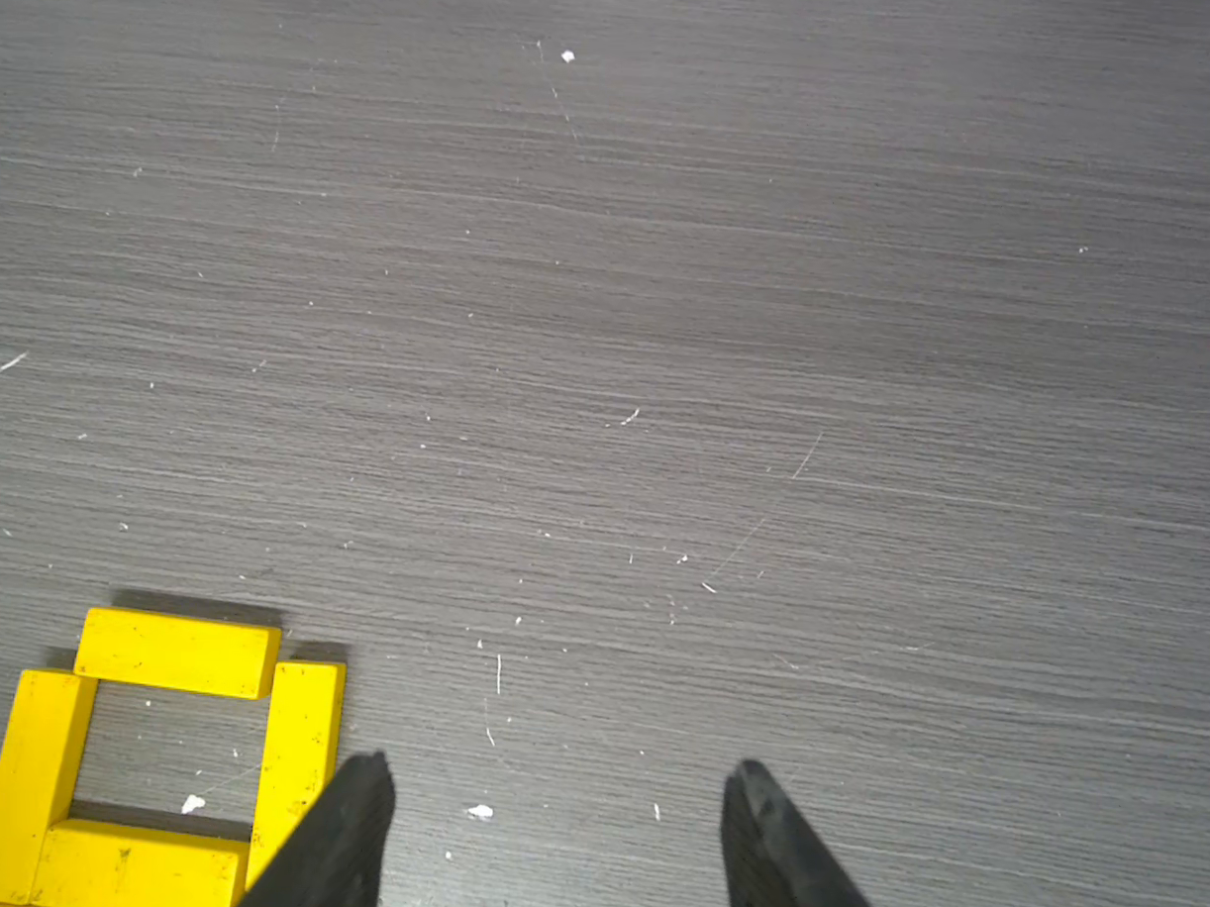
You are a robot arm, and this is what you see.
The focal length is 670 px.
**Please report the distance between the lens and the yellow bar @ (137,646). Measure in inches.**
The yellow bar @ (137,646) sits about 12.6 inches away.

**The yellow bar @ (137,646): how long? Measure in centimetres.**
Roughly 9.5 centimetres at its longest.

